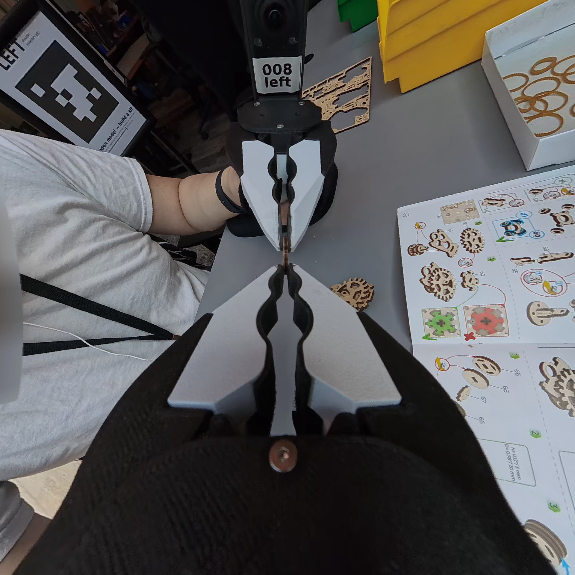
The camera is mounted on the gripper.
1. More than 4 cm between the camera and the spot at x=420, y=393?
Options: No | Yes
Yes
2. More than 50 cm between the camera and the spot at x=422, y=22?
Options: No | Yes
No
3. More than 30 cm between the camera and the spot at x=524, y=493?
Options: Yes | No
No
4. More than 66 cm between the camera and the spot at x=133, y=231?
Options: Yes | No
No
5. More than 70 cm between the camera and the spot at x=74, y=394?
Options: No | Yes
No
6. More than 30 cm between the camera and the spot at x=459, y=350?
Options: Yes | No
No
